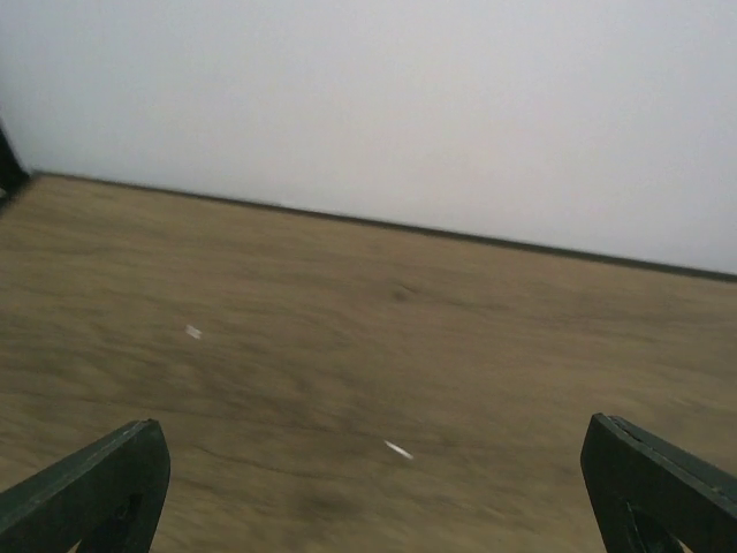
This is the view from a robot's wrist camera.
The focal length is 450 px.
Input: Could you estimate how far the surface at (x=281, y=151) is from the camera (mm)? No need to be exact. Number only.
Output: 445
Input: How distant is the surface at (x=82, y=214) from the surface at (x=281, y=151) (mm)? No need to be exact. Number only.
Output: 200
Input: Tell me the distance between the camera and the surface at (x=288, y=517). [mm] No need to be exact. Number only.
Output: 274
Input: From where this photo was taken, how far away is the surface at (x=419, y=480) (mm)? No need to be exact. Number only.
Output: 300
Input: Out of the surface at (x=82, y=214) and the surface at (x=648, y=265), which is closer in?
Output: surface at (x=82, y=214)
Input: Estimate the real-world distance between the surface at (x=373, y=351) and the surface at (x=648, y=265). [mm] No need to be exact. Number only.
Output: 357
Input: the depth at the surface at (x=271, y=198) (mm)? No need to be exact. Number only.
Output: 487
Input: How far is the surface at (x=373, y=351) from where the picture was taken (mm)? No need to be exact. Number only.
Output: 367
